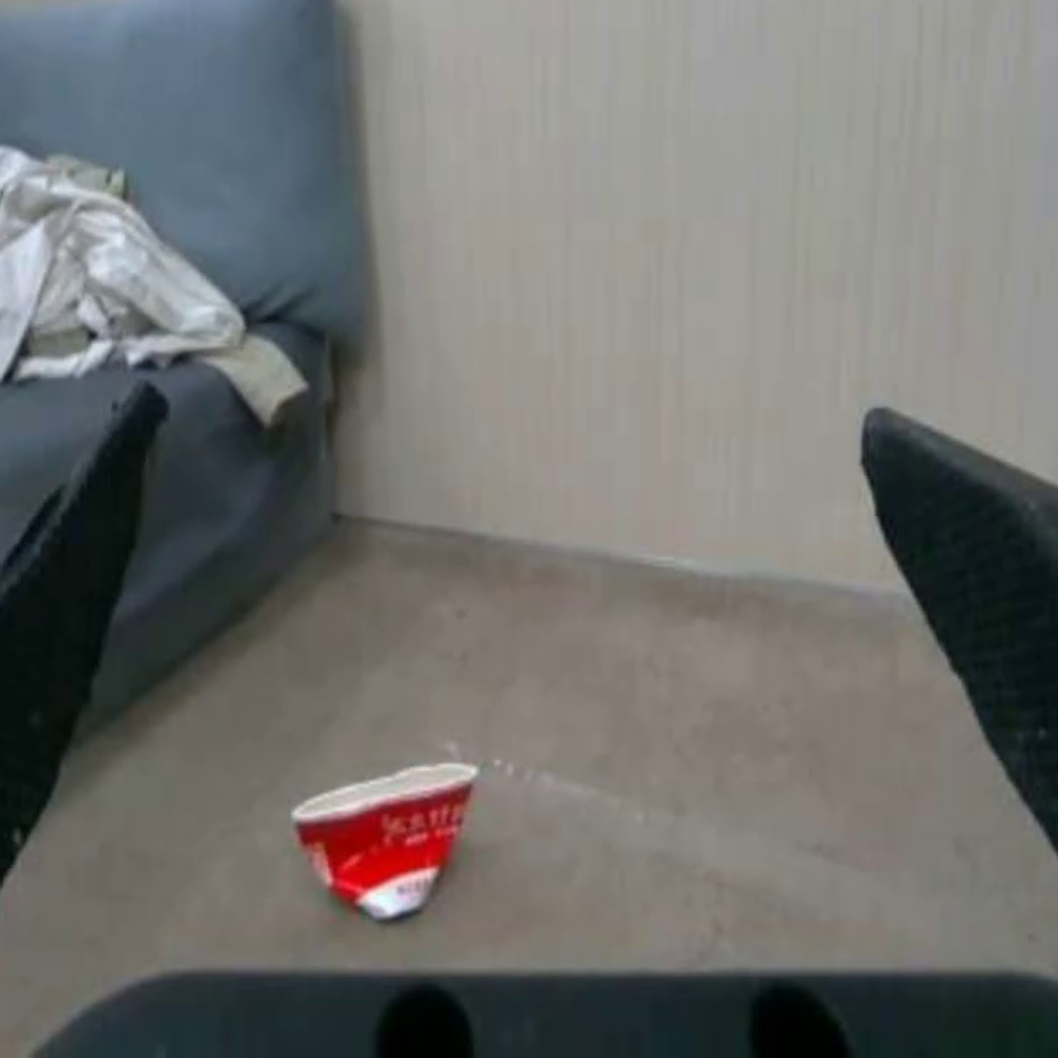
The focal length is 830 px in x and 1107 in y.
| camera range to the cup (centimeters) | 69.9 |
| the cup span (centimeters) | 13.0 |
